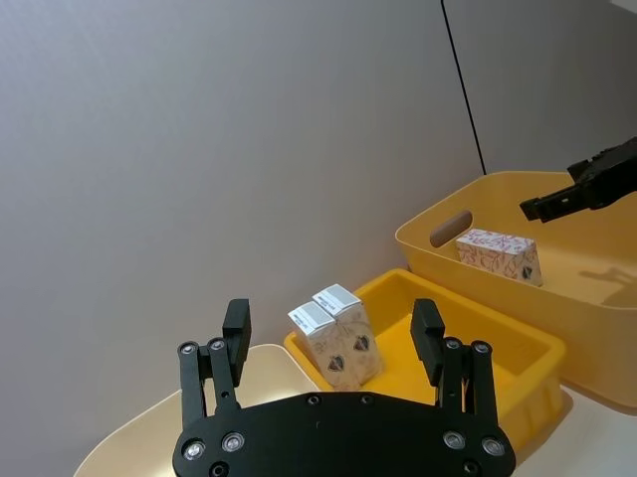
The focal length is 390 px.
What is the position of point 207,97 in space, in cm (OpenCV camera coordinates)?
(-11.2, -14.5, 39.7)

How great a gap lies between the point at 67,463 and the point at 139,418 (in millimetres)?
82

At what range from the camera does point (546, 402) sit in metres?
0.321

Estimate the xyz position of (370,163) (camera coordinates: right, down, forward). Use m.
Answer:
(0.067, -0.096, 0.491)

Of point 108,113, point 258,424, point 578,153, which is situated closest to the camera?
point 258,424

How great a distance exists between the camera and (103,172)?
1.224ft

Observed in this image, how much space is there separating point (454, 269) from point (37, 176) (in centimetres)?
40.8

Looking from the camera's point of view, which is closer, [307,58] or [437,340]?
[437,340]

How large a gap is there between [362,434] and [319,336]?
0.299 metres

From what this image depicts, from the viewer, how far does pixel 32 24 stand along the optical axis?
0.329 m

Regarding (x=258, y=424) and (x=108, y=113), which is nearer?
(x=258, y=424)

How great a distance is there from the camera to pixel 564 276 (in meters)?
0.483

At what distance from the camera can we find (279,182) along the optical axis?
0.447 meters

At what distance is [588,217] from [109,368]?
0.573m

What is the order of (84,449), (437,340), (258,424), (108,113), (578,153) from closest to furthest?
(258,424) → (437,340) → (108,113) → (84,449) → (578,153)

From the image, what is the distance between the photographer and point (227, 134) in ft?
1.356

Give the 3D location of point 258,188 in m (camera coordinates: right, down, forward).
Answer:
(-0.066, -0.058, 0.439)

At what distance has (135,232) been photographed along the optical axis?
15.58 inches

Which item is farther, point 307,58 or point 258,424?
point 307,58

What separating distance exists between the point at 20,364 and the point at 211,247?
8.36 inches

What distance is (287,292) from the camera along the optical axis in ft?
1.573

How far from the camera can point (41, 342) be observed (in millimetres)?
380

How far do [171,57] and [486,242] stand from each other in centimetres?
42.0
